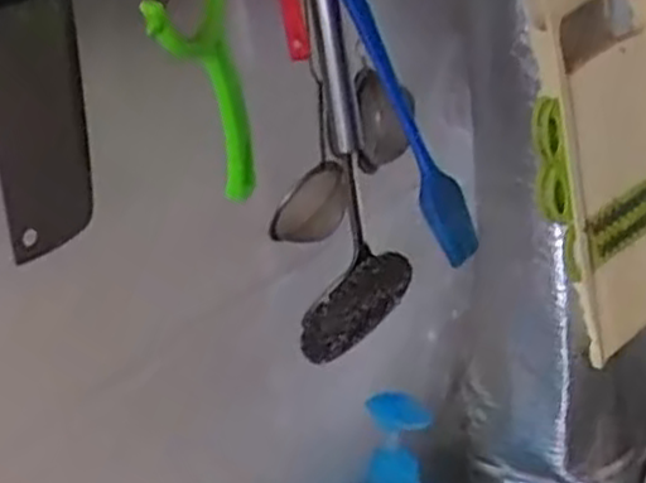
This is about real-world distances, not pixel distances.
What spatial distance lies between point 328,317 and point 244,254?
9.8cm

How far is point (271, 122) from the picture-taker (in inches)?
23.11

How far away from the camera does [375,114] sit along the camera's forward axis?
59.4cm

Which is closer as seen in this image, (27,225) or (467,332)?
(27,225)

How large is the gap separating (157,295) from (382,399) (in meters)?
0.18

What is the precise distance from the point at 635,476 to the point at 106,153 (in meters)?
0.46

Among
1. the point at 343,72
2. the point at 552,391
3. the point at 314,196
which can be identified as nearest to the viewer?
the point at 343,72

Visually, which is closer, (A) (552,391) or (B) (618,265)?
(B) (618,265)

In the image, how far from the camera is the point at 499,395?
0.70m

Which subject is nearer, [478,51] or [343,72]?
[343,72]

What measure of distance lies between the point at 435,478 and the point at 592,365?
24.2 cm

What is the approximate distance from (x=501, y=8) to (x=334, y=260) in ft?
0.65

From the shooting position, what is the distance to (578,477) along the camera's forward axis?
686mm

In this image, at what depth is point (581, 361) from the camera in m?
0.64

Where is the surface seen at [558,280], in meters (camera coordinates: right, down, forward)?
(0.163, 0.027, 0.633)

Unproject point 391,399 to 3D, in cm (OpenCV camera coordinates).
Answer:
(4.7, 10.9, 63.3)

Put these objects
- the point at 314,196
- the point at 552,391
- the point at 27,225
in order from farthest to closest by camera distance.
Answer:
the point at 552,391 > the point at 314,196 > the point at 27,225

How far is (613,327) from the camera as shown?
2.059 ft

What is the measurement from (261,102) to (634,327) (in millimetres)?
301

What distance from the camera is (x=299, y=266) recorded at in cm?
63.6

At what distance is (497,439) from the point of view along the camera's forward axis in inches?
28.13

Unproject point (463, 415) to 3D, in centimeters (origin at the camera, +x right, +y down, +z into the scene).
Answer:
(12.0, 14.9, 78.3)

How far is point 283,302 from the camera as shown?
65.8cm
